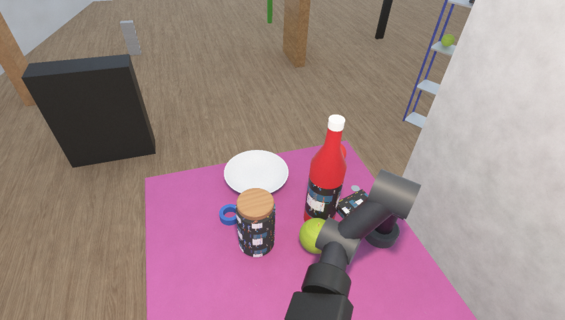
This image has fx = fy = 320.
Query: How far away from the viewer does the bowl at (256,171) sit, in metres?
Result: 0.906m
Query: am i right that the jar at (256,221) is further from camera than the spot at (338,212)
Result: no
Query: Looking at this photo, is the spot at (349,211) farther from the camera than the bottle at (326,174)?
Result: yes
Query: Could you estimate how far the spot at (236,146) is from the camera, in metres?
Result: 2.153m
